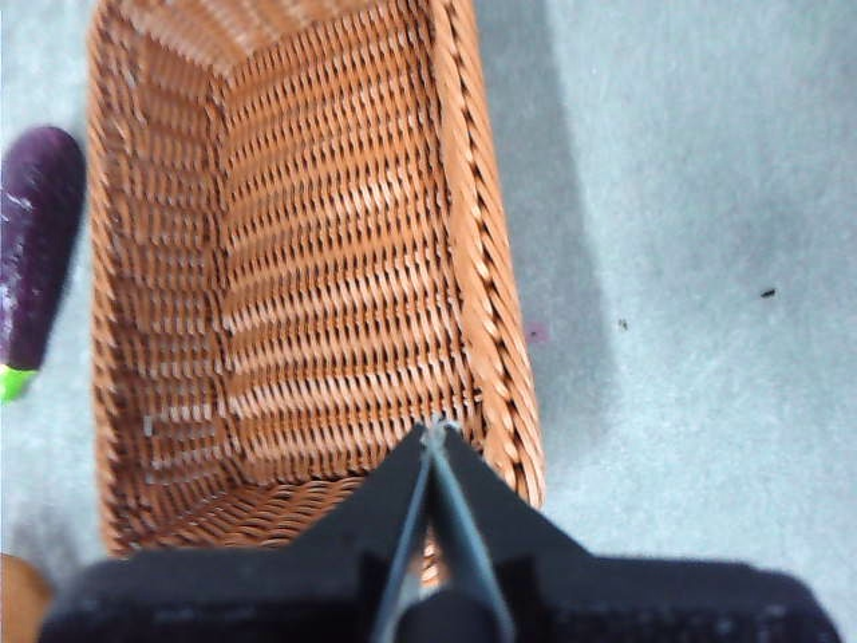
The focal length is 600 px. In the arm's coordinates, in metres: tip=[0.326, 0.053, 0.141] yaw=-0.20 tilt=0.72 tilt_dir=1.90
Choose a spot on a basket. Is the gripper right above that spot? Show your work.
Basket: pixel (296, 255)
Where the gripper would land: (525, 445)
Error right in the image: about -0.124 m
Error up in the image: about 0.094 m
Image right, in the arm's axes = (cos(yaw), sin(yaw)) = (cos(-0.20), sin(-0.20)) = (0.980, -0.199)
Image up, in the arm's axes = (-sin(yaw), cos(yaw)) = (0.199, 0.980)
Move = error right * image right + error up * image up = -0.124 * (0.980, -0.199) + 0.094 * (0.199, 0.980) = (-0.103, 0.117) m
Goal = tip + move = (0.326, 0.053) + (-0.103, 0.117) = (0.223, 0.170) m
Distance to move = sqrt((-0.103)^2 + 0.117^2) = 0.156 m
Lined up (within 0.02 m)? 0.156 >= 0.02, so no
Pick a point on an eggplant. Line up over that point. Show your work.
Eggplant: pixel (36, 252)
Where the gripper would land: (525, 445)
Error right in the image: about -0.296 m
Error up in the image: about 0.112 m
Image right, in the arm's axes = (cos(yaw), sin(yaw)) = (cos(-0.20), sin(-0.20)) = (0.980, -0.199)
Image up, in the arm's axes = (-sin(yaw), cos(yaw)) = (0.199, 0.980)
Move = error right * image right + error up * image up = -0.296 * (0.980, -0.199) + 0.112 * (0.199, 0.980) = (-0.268, 0.169) m
Goal = tip + move = (0.326, 0.053) + (-0.268, 0.169) = (0.058, 0.222) m
Distance to move = sqrt((-0.268)^2 + 0.169^2) = 0.317 m
Lined up before the move (within 0.02 m)? 0.317 >= 0.02, so no
